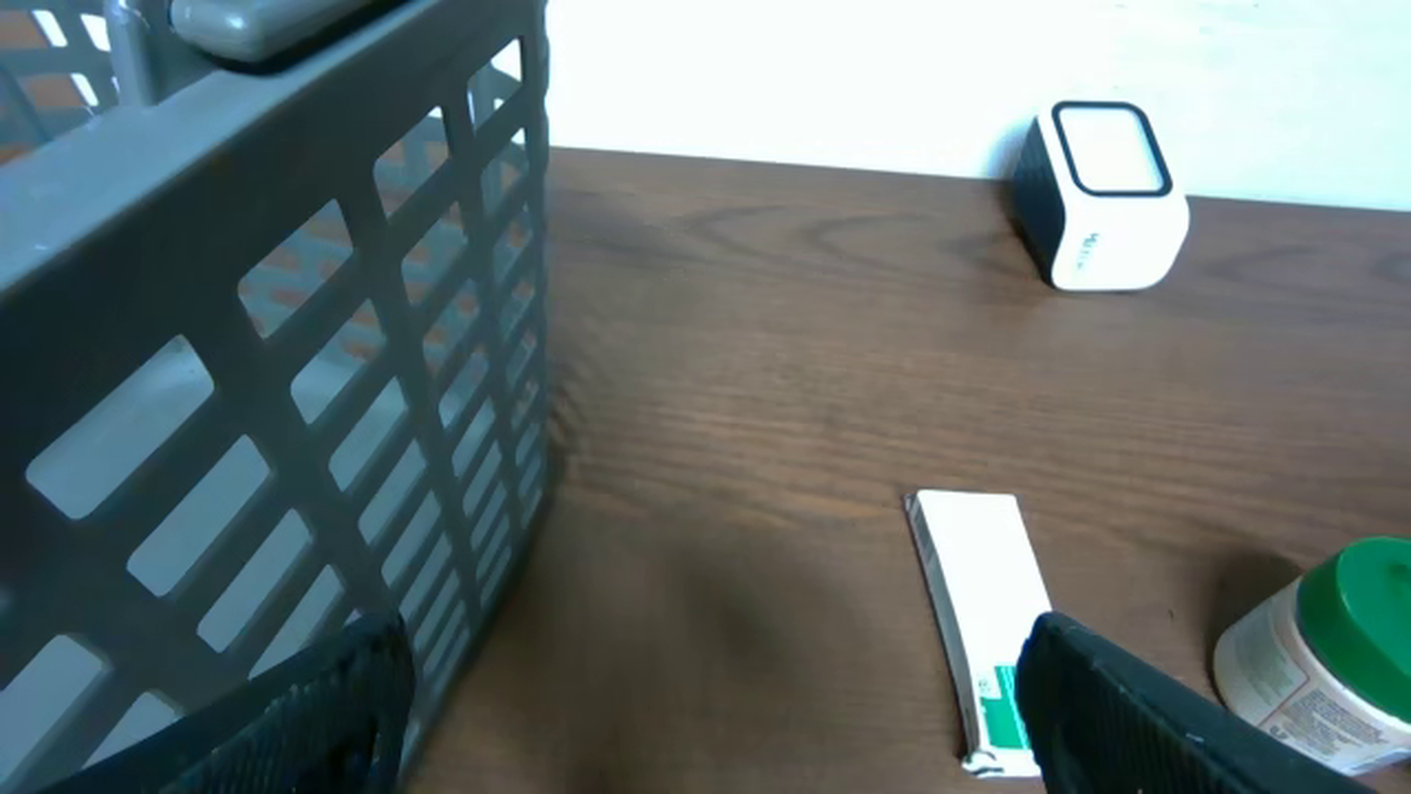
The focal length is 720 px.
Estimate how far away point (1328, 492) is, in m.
0.395
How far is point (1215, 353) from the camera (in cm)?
46.6
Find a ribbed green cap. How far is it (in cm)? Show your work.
Location: (1354, 592)
Edges: (1354, 543), (1354, 691)
Span in the image = 691 − 543 = 148 px
Actual span ≈ 5.4 cm
Depth = focal length × actual span ÷ span in the image = 720 × 5.4 ÷ 148 = 26.3 cm
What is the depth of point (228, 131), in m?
0.090
